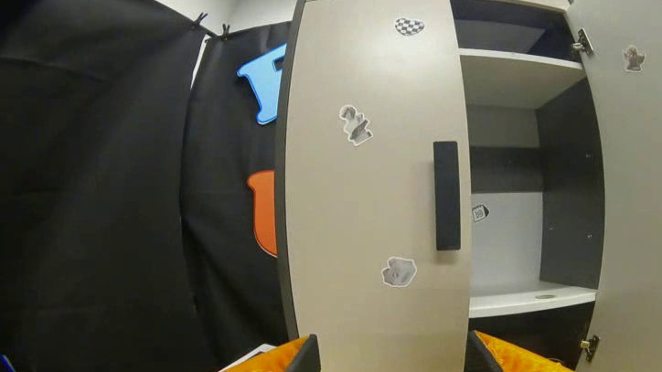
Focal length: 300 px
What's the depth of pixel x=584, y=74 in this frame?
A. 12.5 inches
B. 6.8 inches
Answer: A. 12.5 inches
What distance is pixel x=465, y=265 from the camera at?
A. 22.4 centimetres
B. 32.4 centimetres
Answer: B. 32.4 centimetres
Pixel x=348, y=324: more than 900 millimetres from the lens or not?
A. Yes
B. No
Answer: B. No
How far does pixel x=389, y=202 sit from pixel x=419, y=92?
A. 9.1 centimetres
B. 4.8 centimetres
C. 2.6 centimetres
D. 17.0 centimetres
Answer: D. 17.0 centimetres
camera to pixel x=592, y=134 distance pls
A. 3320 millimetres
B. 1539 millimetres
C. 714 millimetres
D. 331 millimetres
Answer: D. 331 millimetres
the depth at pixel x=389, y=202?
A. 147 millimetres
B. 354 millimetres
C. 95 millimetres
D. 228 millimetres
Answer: B. 354 millimetres
